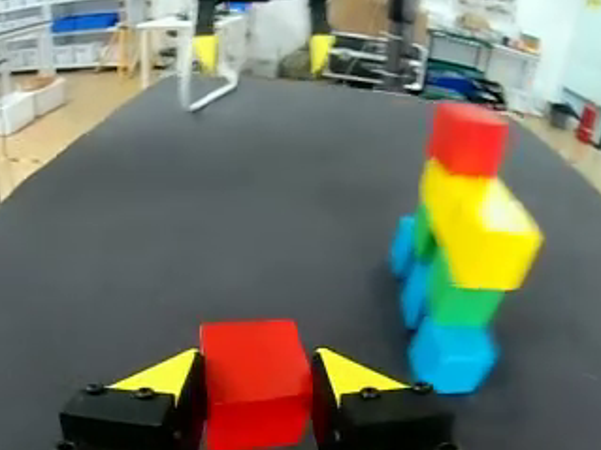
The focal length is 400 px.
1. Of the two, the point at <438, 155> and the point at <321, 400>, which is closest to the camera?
point at <321, 400>
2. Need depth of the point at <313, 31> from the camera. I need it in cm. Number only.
33
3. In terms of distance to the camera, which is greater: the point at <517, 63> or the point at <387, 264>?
point at <517, 63>
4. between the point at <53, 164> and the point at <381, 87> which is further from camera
point at <381, 87>
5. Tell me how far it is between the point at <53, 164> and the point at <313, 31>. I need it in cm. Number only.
29
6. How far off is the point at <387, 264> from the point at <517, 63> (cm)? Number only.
503
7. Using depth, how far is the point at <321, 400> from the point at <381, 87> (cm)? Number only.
286
